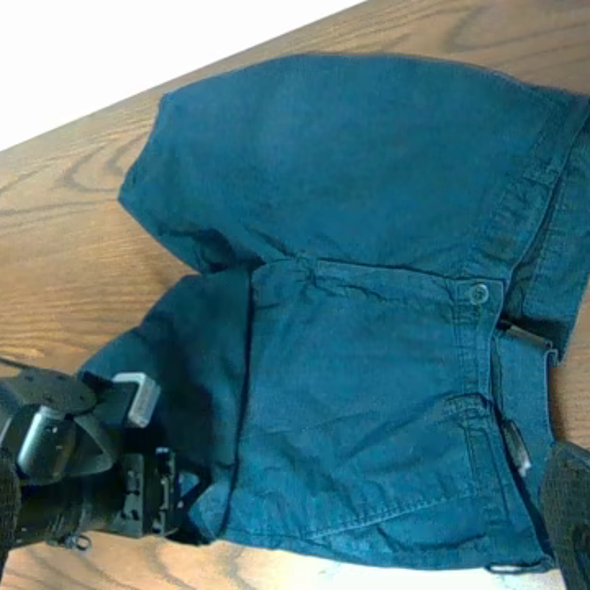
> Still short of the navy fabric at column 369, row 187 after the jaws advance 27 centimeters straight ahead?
yep
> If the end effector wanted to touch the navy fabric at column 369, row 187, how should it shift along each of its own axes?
Move 9 centimeters to the right, 5 centimeters down and 44 centimeters forward.
